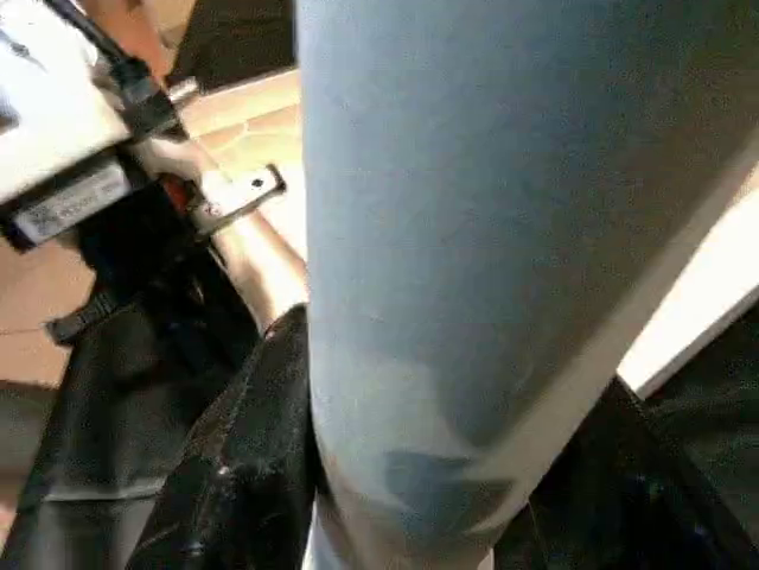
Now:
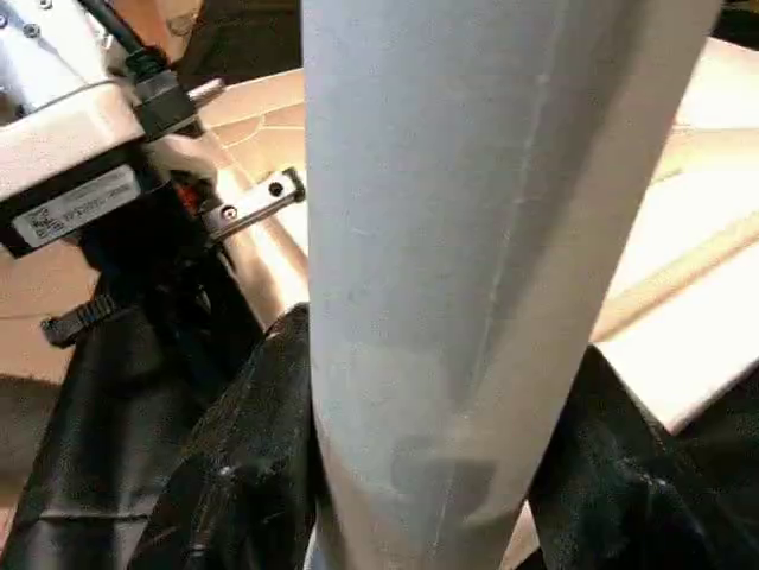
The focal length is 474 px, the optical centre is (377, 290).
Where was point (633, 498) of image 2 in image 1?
on the gripper
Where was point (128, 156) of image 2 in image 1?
[116, 157]
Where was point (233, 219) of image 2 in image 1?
[219, 215]
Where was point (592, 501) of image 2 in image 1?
on the gripper
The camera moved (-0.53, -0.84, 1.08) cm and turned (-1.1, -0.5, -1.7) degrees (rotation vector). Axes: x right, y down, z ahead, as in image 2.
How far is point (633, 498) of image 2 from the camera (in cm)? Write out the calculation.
In image 1: it moves with the camera, so can't triangulate
Depth by eye ≈ 6.0 cm
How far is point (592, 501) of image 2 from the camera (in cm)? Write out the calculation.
In image 1: it moves with the camera, so can't triangulate
Depth by eye ≈ 6.7 cm
